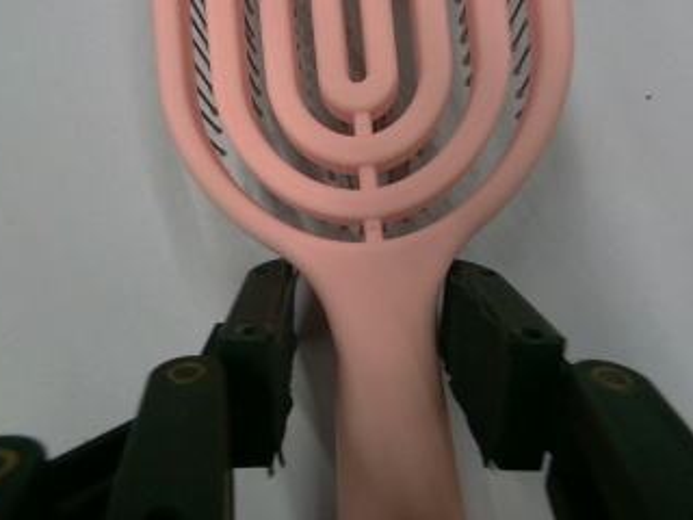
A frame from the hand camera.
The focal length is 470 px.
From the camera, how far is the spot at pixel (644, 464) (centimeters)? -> approximately 5.1 cm
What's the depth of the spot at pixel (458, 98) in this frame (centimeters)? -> approximately 10.5 cm
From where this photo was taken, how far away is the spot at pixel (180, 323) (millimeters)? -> approximately 111 mm
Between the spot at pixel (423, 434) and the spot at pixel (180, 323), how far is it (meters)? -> approximately 0.064 m
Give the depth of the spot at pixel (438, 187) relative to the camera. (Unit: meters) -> approximately 0.079 m
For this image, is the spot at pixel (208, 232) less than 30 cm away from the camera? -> yes
